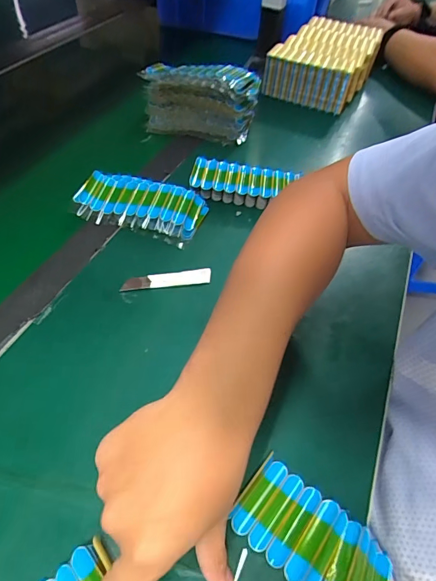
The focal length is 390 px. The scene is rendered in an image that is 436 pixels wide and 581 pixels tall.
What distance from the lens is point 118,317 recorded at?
0.408 meters

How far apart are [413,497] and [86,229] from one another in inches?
17.25

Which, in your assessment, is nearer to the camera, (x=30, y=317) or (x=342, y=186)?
(x=342, y=186)

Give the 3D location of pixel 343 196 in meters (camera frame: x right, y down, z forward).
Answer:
(0.108, -0.081, 0.338)

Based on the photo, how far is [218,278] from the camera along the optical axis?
451mm

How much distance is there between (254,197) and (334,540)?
39.0cm

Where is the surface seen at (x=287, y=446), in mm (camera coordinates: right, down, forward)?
(60, 134, 339)

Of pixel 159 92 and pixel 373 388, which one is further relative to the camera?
pixel 159 92

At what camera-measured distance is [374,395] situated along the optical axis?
0.375 meters

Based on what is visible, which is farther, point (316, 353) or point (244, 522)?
point (316, 353)

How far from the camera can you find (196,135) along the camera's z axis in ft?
2.095

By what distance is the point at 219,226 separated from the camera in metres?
0.515

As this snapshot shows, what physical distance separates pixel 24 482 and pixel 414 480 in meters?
0.320

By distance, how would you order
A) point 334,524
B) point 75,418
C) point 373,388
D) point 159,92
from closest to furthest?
1. point 334,524
2. point 75,418
3. point 373,388
4. point 159,92

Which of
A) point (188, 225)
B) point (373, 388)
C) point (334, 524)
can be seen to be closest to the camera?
point (334, 524)

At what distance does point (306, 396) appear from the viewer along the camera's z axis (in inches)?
14.55

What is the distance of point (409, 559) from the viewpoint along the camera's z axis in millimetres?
308

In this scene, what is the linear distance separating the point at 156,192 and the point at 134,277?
0.131 meters

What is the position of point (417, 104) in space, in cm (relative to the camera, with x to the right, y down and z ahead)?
(41.3, -38.4, 81.2)

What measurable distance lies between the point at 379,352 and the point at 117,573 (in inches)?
12.07

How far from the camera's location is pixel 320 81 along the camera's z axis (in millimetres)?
719

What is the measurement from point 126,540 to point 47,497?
0.117 metres

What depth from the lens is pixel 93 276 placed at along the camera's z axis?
439mm
